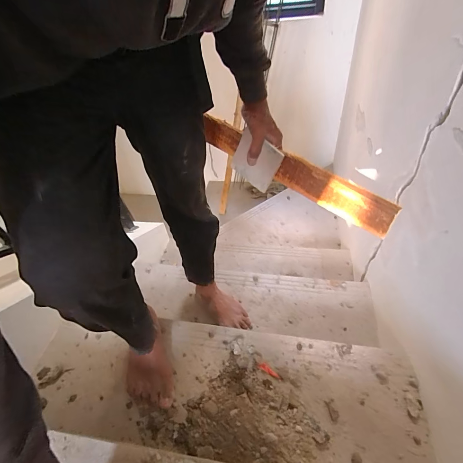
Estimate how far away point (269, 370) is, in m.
0.62
